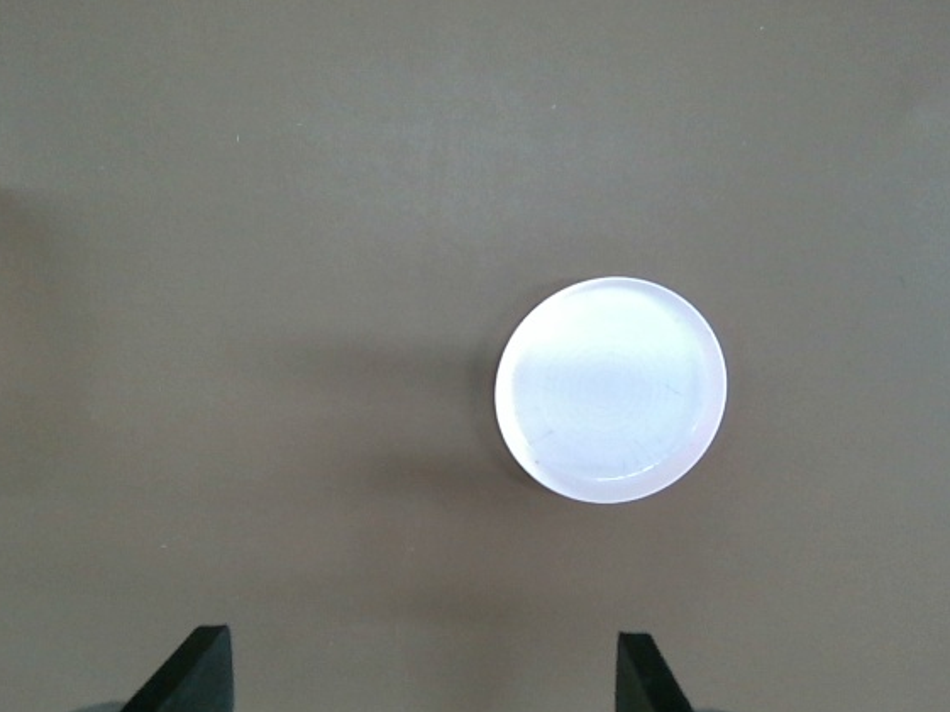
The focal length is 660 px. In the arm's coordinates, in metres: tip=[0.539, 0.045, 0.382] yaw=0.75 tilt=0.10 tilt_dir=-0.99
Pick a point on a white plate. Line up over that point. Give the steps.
White plate: pixel (610, 380)
Where the gripper would land: (462, 381)
Offset right in the image: about 0.120 m
Offset up in the image: about 0.000 m
Image right, in the arm's axes = (cos(yaw), sin(yaw)) = (cos(0.75), sin(0.75)) = (0.732, 0.682)
Image up, in the arm's axes = (-sin(yaw), cos(yaw)) = (-0.682, 0.732)
Move = offset right * image right + offset up * image up = 0.120 * (0.732, 0.682) + 0.000 * (-0.682, 0.732) = (0.088, 0.082) m
Goal = tip + move = (0.539, 0.045) + (0.088, 0.082) = (0.627, 0.127) m
Distance to move = sqrt(0.088^2 + 0.082^2) = 0.120 m
Already lined up (within 0.02 m)? 0.120 >= 0.02, so no
